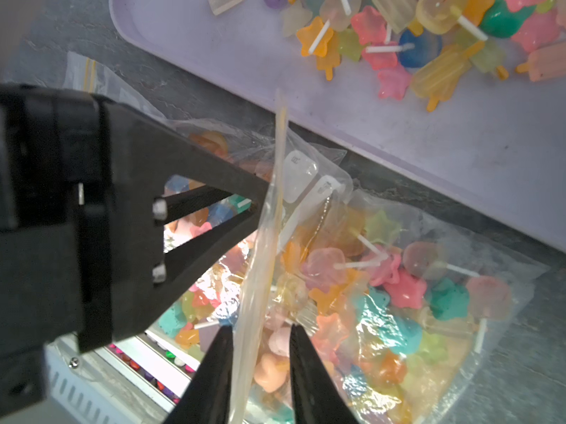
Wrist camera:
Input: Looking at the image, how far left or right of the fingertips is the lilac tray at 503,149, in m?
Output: I'd say 0.14 meters to the right.
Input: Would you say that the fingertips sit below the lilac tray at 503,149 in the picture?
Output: Yes.
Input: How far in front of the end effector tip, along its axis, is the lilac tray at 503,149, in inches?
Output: I'd say 3 inches.
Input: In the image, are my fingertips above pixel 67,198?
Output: No.
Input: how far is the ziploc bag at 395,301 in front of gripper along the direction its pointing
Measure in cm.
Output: Something like 4 centimeters.
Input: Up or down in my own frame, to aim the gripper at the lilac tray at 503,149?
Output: It's up.
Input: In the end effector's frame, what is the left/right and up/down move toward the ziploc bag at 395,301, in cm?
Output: The gripper should go 8 centimeters to the right and 2 centimeters down.
